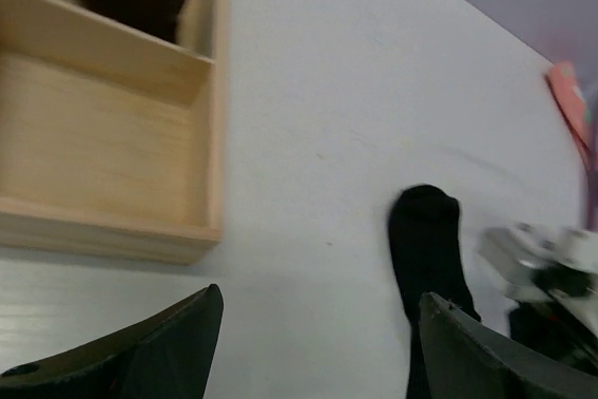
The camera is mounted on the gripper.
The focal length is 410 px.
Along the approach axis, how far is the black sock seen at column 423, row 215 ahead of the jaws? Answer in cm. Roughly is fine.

19 centimeters

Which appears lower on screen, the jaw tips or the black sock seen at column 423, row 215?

the jaw tips

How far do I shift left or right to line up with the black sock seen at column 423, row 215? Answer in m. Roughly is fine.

right: 0.08 meters

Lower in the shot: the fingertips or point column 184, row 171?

the fingertips

